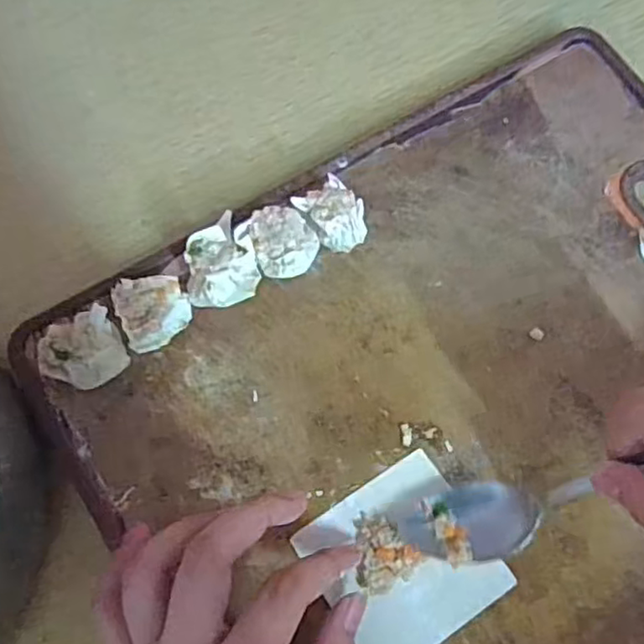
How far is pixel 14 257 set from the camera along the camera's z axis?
0.359 m

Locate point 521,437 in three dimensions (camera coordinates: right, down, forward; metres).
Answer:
(0.098, 0.057, 0.313)

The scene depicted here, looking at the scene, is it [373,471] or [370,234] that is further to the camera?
[370,234]

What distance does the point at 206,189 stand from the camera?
1.269ft

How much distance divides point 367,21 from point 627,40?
0.161 metres

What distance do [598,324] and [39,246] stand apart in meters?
0.298

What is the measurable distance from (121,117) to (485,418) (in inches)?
10.76

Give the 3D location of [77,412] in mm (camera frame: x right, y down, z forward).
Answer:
(-118, 45, 320)

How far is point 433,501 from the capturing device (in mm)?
289

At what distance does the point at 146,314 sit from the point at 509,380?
181 mm

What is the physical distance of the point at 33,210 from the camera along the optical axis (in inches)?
14.74

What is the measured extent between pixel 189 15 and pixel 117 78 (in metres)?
0.061

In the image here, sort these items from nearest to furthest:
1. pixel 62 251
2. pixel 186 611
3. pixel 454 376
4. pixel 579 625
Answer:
pixel 186 611 → pixel 579 625 → pixel 454 376 → pixel 62 251

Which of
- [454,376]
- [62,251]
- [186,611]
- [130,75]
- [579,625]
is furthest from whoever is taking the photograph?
[130,75]

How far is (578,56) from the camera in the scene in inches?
15.31

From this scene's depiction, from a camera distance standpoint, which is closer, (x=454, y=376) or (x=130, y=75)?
(x=454, y=376)

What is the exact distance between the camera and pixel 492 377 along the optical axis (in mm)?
324

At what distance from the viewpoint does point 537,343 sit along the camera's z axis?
329mm

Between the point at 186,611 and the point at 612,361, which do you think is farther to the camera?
the point at 612,361

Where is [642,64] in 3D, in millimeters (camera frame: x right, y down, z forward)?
(198, -157, 411)

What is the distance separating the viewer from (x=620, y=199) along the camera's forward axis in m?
0.358

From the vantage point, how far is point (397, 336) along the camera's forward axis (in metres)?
0.332

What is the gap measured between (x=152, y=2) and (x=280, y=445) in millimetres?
296
